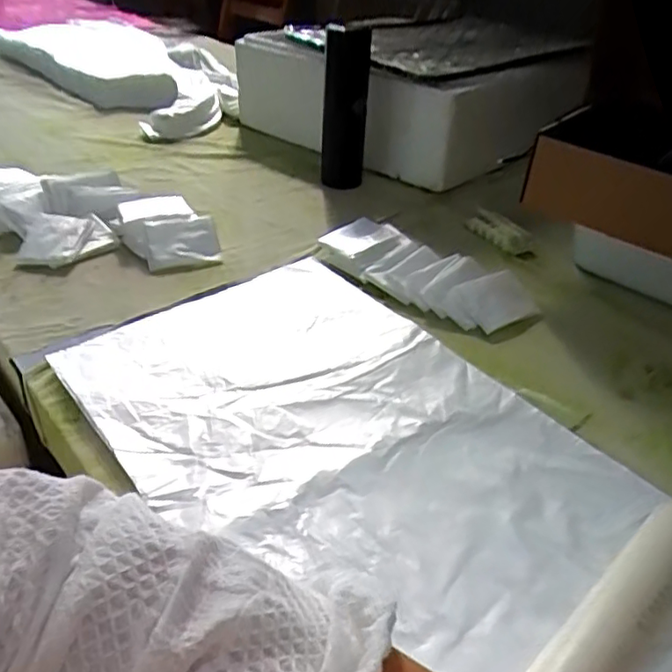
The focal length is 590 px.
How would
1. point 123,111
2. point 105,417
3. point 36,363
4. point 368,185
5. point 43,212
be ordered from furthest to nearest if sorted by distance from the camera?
point 123,111
point 368,185
point 43,212
point 36,363
point 105,417

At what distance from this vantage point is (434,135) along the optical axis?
2.995 feet

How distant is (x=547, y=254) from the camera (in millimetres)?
771

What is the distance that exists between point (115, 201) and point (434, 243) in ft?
1.404

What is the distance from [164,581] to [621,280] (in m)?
0.669

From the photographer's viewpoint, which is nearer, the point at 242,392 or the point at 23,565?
the point at 23,565

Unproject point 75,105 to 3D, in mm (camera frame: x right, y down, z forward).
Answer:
(-498, -439, 1131)

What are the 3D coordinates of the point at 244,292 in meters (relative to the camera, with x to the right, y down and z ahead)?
(-0.100, -0.047, 0.644)

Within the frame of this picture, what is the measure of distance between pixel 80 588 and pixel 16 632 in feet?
0.075

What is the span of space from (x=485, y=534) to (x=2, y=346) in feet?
1.579

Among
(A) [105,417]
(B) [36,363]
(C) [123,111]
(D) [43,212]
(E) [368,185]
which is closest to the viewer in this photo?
(A) [105,417]

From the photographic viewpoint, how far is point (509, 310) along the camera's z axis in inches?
25.39

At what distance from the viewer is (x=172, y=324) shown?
1.950ft

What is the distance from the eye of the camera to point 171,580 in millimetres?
220

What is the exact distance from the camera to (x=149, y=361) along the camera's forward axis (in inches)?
21.75

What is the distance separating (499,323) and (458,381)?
0.116m

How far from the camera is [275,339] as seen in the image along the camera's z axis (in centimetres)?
57.2

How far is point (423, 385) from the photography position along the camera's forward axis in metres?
0.547

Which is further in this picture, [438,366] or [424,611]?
[438,366]

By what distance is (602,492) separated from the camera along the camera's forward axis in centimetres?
46.0

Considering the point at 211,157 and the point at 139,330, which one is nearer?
the point at 139,330

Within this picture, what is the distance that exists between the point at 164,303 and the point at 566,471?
0.425 meters

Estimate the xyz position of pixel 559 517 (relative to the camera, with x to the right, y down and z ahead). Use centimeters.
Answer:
(16.7, 13.6, 44.3)
